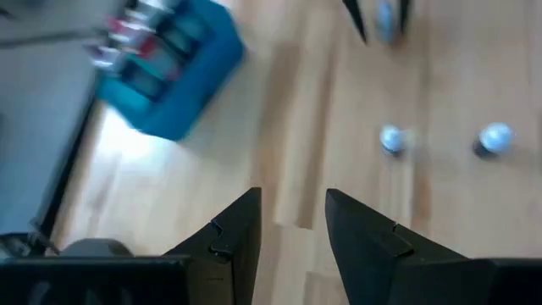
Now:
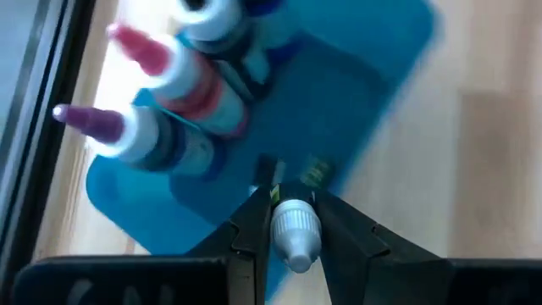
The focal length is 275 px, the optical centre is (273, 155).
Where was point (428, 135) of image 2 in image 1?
[265, 62]
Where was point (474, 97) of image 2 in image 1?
[290, 41]
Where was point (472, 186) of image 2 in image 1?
[282, 84]
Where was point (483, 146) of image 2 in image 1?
[290, 64]
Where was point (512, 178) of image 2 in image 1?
[301, 77]
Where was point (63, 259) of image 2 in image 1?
on the gripper
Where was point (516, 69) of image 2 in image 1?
[310, 25]
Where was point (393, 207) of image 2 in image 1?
[244, 99]
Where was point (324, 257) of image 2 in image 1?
on the gripper
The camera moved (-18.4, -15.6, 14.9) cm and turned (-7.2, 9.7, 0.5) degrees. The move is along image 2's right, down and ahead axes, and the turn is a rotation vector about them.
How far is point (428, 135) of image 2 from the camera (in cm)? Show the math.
Same point in image 1: (265, 62)
Lens distortion: small
With the camera's turn undone = (265, 62) rotated by (7.2, -9.7, -0.5) degrees = (215, 19)
Shift in x = 215 − 428 = -213 px
Pixels from centre = 215 − 273 = -58 px
Depth = (focal length × move right − pixels from centre × move ahead) / shift = (275 × (-18.4) − (-58) × 14.9) / (-213) = (-5060 − (-864.2)) / (-213) = -4195.8 / (-213) = 19.7 cm
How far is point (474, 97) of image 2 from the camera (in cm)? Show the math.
Same point in image 1: (290, 41)
Lens distortion: small
With the camera's turn undone = (290, 41) rotated by (7.2, -9.7, -0.5) degrees = (242, -3)
Shift in x = 242 − 474 = -232 px
Pixels from centre = 242 − 273 = -31 px
Depth = (focal length × move right − pixels from centre × move ahead) / shift = (275 × (-18.4) − (-31) × 14.9) / (-232) = (-5060 − (-461.9)) / (-232) = -4598.1 / (-232) = 19.8 cm
